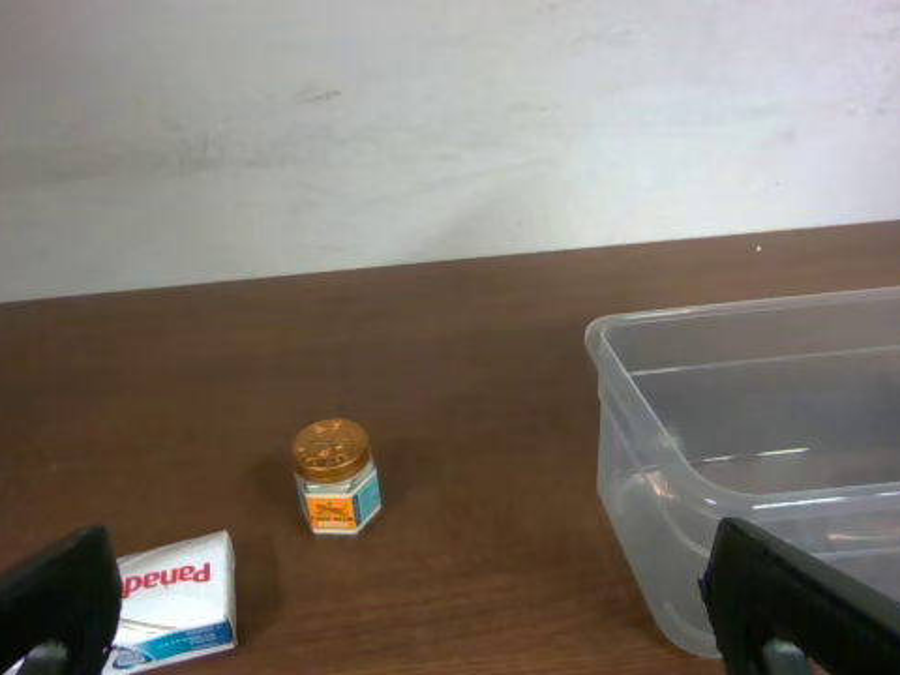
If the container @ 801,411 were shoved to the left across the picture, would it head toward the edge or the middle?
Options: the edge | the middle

the middle

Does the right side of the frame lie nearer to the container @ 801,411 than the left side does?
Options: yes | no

yes

